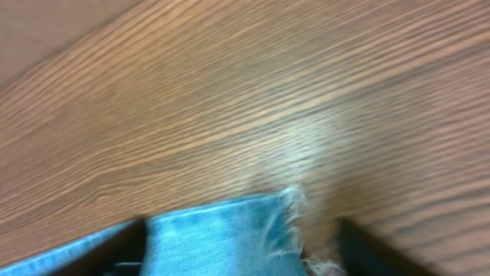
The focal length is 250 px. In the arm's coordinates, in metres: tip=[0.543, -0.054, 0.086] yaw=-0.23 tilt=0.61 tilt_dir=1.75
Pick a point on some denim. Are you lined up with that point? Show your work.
Denim: pixel (225, 238)
Where the gripper would land if lowered straight down: (277, 199)
Error right in the picture ≈ -0.041 m
Error up in the picture ≈ -0.031 m
Picture right, in the arm's axes = (cos(yaw), sin(yaw)) = (cos(-0.23), sin(-0.23)) = (0.974, -0.228)
Picture up, in the arm's axes = (-sin(yaw), cos(yaw)) = (0.228, 0.974)
Move = error right · picture right + error up · picture up = -0.041 · (0.974, -0.228) + (-0.031) · (0.228, 0.974) = (-0.047, -0.021) m
New position = tip + move = (0.543, -0.054) + (-0.047, -0.021) = (0.496, -0.075) m
Length of the move = √((-0.047)² + (-0.021)²) = 0.051 m
Lined up (within 0.02 m)? 0.051 ≥ 0.02, so no
